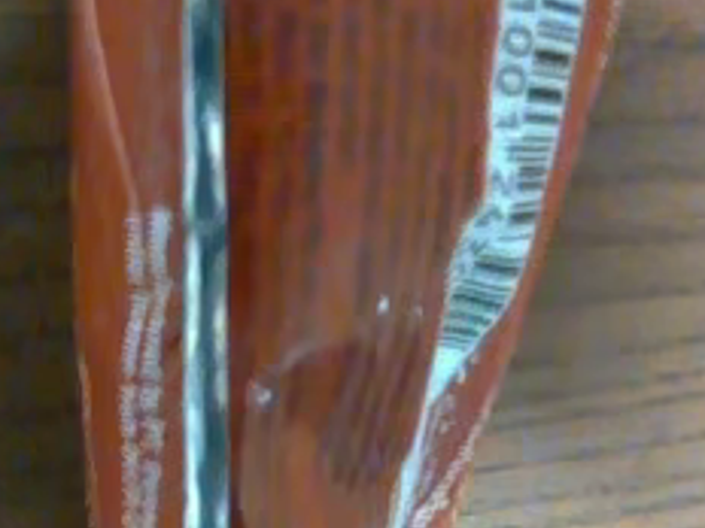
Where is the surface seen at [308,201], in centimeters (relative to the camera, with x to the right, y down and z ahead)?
(-0.3, -0.4, 6.9)

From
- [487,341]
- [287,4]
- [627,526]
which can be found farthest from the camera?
[627,526]

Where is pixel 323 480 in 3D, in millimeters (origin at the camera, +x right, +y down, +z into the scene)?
(-2, 16, 71)

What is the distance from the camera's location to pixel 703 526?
111mm

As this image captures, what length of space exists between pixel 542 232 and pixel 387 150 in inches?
0.97

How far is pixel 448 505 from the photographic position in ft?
0.308

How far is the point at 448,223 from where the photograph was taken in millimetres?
76

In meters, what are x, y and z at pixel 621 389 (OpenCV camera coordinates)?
(0.027, 0.013, 0.104)

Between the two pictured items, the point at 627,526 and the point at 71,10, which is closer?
the point at 71,10

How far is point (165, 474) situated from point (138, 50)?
0.030 m

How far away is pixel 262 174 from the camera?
0.068m

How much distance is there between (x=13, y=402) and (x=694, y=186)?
0.227 ft

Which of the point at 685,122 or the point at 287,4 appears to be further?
the point at 685,122

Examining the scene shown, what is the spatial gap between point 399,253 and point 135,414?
0.023 m

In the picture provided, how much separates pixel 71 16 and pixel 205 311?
2.5 cm

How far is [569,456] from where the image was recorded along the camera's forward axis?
4.08 inches

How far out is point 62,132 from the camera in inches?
3.25

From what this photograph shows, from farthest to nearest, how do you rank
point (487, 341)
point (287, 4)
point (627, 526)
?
1. point (627, 526)
2. point (487, 341)
3. point (287, 4)

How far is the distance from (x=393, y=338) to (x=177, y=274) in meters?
0.016

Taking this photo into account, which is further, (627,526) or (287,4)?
(627,526)

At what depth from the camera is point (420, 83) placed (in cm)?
7.1

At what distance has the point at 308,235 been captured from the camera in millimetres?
69

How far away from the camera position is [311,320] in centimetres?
7.0
